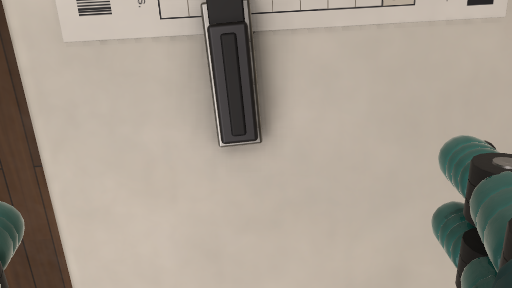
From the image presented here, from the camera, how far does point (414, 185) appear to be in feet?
1.37

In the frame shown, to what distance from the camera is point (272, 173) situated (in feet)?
1.33

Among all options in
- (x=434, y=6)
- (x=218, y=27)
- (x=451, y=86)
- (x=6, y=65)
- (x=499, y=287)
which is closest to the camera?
(x=499, y=287)

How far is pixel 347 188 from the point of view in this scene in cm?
41.6

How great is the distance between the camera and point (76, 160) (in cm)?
38.9

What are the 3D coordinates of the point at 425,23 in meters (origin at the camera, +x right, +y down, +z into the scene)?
(0.155, -0.110, 0.365)

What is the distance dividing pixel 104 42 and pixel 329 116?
21.9cm

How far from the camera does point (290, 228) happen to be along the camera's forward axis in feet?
1.40

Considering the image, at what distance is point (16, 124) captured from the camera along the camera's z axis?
44.10 inches

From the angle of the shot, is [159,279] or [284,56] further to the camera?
[159,279]

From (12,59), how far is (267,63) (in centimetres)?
96.9

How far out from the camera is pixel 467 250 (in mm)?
107

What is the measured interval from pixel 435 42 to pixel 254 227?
0.836 feet

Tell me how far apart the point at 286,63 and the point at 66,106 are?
209 millimetres

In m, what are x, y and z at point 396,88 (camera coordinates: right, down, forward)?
(0.135, -0.053, 0.383)

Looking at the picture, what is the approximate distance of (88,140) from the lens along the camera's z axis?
38.3 cm

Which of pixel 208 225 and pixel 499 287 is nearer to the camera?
pixel 499 287

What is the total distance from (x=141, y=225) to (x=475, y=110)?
0.36 m

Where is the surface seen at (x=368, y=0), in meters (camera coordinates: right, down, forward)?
(0.100, -0.127, 0.354)

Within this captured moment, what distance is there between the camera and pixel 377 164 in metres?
0.41

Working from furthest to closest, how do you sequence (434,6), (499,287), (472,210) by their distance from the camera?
(434,6)
(472,210)
(499,287)

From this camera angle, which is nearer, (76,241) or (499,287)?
(499,287)
